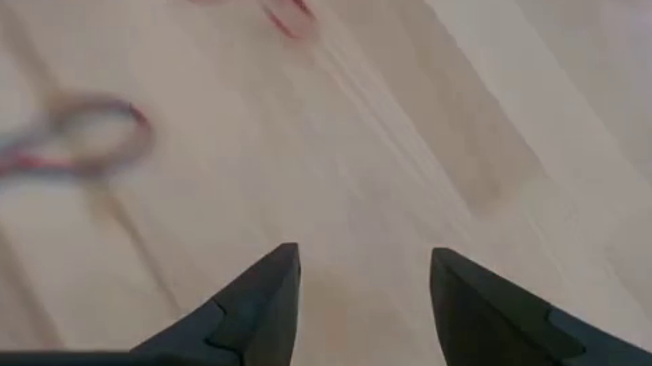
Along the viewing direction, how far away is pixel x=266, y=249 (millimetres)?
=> About 202 mm
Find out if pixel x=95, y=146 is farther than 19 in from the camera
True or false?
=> False
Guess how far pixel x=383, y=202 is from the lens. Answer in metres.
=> About 0.214 m
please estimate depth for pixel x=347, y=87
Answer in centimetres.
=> About 22.5 cm
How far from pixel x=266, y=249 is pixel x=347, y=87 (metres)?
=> About 0.091 m
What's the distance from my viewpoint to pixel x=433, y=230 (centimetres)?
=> About 21.4 cm
